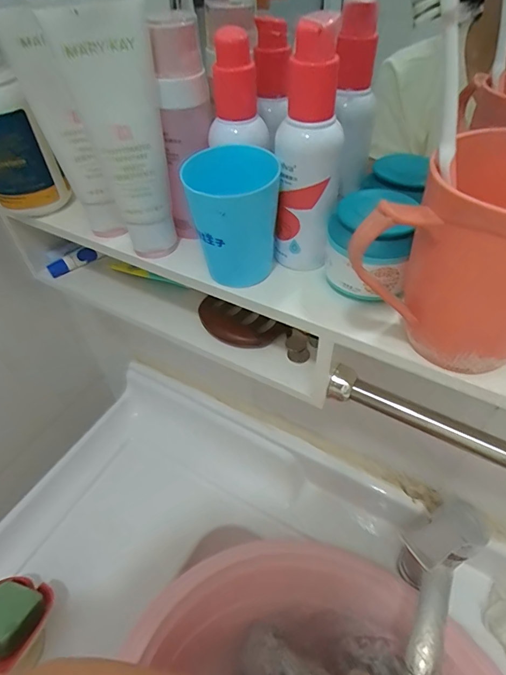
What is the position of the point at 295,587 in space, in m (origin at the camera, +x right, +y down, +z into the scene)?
(0.053, 0.317, 0.521)

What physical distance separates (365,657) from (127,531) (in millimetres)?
349

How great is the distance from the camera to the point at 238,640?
1.671ft

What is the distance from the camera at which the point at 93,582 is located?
1.814ft

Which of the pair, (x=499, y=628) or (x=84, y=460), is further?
(x=84, y=460)

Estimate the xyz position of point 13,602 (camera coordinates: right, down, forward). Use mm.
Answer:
(-277, 306, 474)

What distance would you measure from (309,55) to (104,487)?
0.62m

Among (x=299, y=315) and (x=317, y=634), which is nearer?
(x=299, y=315)

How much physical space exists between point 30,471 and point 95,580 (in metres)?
0.30

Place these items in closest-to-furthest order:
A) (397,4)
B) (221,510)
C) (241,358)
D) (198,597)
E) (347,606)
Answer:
(241,358) < (198,597) < (347,606) < (221,510) < (397,4)

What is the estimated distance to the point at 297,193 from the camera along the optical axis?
0.27 meters

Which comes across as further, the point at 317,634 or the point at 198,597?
the point at 317,634

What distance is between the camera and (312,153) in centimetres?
25.4

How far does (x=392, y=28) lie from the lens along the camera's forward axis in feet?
5.33

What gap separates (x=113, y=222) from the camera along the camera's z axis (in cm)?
35.5

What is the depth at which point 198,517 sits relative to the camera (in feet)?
1.99

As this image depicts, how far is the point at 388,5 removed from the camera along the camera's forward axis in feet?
4.99

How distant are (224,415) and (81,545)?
0.885ft

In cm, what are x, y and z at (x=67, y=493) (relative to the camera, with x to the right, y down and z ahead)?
(-27.8, 23.4, 61.3)

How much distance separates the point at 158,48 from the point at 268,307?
6.93 inches

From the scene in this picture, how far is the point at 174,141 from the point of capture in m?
0.29

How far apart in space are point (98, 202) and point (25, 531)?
494mm

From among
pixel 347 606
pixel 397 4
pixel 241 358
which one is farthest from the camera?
pixel 397 4
